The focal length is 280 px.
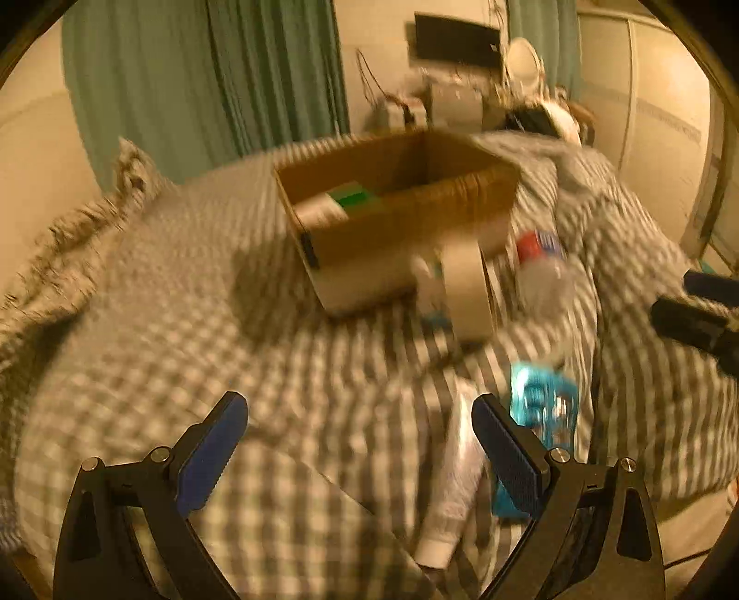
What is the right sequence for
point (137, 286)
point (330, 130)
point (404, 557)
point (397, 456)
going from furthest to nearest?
point (330, 130), point (137, 286), point (397, 456), point (404, 557)

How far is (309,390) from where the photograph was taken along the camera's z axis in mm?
224

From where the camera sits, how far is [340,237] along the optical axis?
0.651 feet

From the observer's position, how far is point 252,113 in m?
1.690

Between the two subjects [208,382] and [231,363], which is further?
[231,363]

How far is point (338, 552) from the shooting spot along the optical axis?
0.112 metres

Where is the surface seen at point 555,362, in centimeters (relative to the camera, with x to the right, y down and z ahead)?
(14.5, 3.4, 17.2)

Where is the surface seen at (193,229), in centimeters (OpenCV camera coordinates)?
(-27.8, -14.6, 40.7)

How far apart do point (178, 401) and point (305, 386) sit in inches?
4.14

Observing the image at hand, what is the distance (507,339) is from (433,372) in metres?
0.071

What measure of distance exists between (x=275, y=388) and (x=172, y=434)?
0.097 m

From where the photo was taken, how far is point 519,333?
0.723ft

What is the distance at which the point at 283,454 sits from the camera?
0.149 meters

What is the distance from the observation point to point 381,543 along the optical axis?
4.63 inches

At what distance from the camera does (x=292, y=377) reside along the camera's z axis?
23.2 centimetres

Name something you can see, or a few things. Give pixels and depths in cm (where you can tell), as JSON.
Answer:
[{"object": "open cardboard box", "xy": [396, 216], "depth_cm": 20.1}, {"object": "white tube", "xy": [457, 475], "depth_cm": 13.5}, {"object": "blue blister pack", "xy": [540, 415], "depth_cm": 14.6}, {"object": "grey checked duvet", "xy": [184, 323], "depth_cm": 21.8}, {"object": "tape roll", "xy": [467, 286], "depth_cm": 19.2}, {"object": "monitor", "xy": [457, 41]}]

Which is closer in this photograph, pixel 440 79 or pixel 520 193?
pixel 520 193

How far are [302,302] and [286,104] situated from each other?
2208mm
